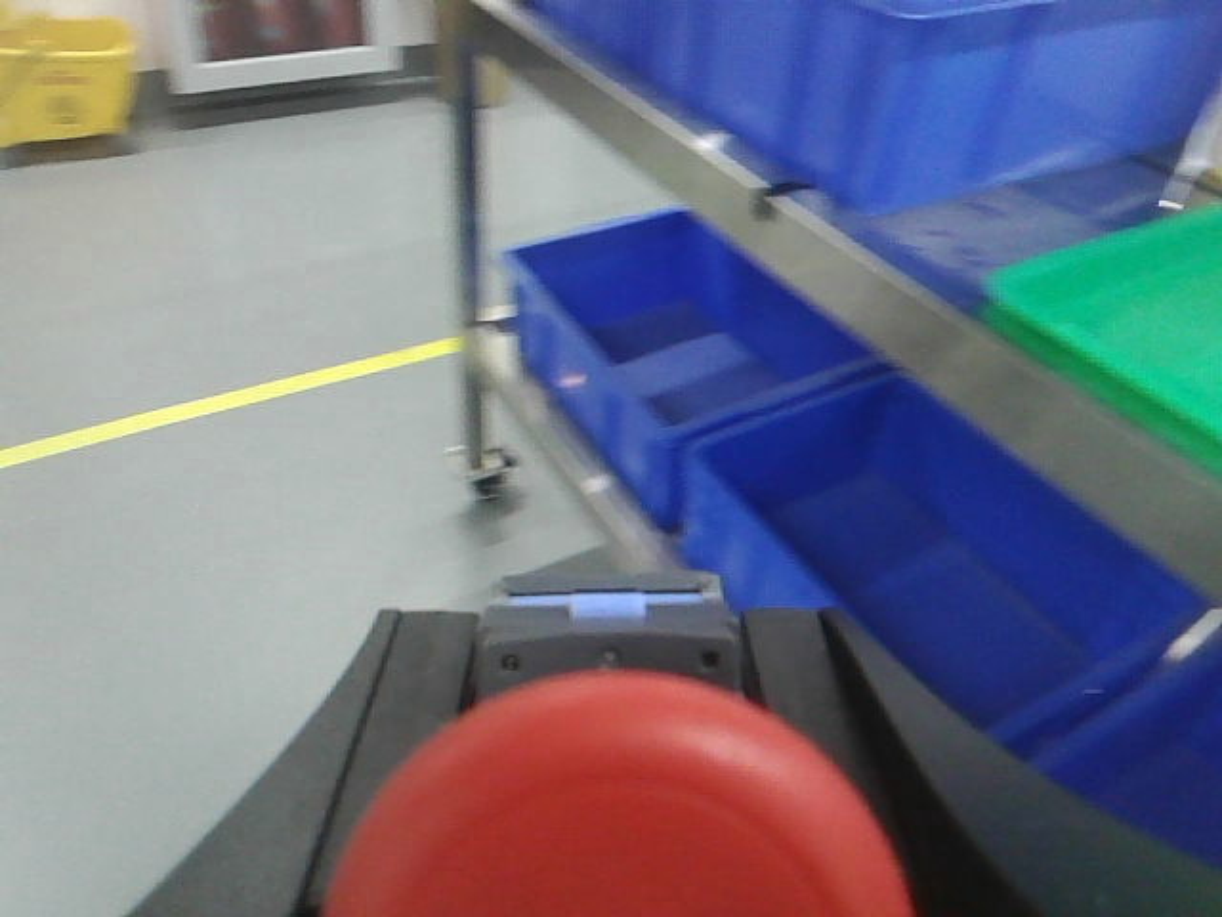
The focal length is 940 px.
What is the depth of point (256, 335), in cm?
213.3
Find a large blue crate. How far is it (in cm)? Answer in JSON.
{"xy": [863, 501], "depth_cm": 118.3}
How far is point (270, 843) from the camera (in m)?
0.081
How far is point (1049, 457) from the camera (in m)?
0.555
